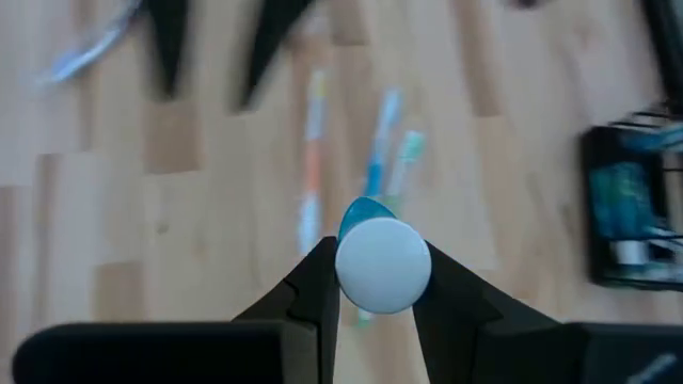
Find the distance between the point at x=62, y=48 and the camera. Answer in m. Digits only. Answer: 0.311
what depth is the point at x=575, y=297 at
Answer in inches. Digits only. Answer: 12.9
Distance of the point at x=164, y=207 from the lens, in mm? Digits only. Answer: 298
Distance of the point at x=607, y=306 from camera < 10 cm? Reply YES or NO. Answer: NO
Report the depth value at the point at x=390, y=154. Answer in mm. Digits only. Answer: 330
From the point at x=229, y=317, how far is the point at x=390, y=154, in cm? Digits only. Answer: 20.3
